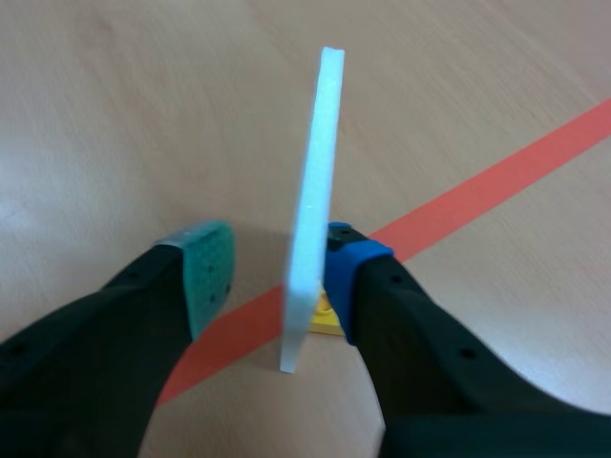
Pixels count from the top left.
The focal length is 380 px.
As far as I can tell, point x=321, y=27 is 26.2 centimetres from the camera.
For point x=387, y=171 versus point x=87, y=312, the deeper object is point x=387, y=171.
Between point x=153, y=352 and point x=387, y=171, the distance is 16.0 centimetres.
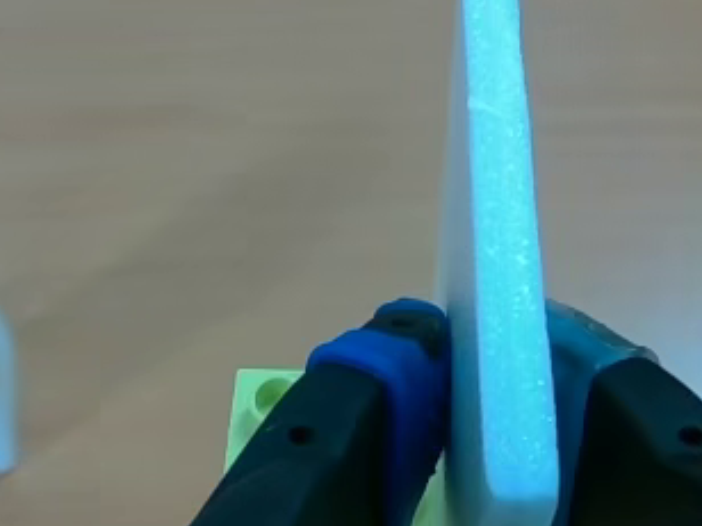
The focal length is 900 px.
As far as I can tell, the white card at x=495, y=283 is 9.4 centimetres from the camera.
For point x=44, y=486 versus point x=142, y=303, the deeper object is point x=142, y=303.
Between the white card at x=495, y=283 and point x=573, y=99, the distance is 25.3 centimetres.
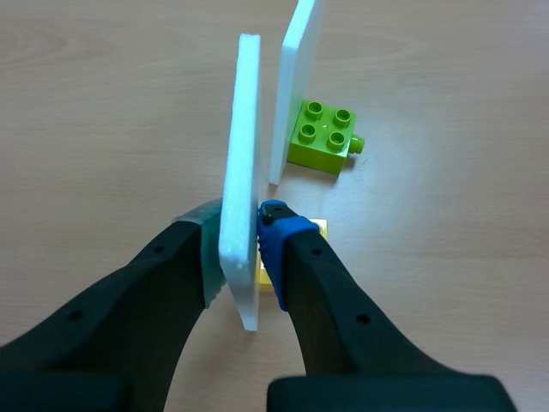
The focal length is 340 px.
As far as I can tell, point x=198, y=271 is 10.2 centimetres from the camera.
For point x=199, y=53 versus the upright fern card at x=244, y=129, the deeper object is point x=199, y=53.
Between point x=408, y=111 and the upright fern card at x=244, y=129, the distance is 16.4 centimetres.
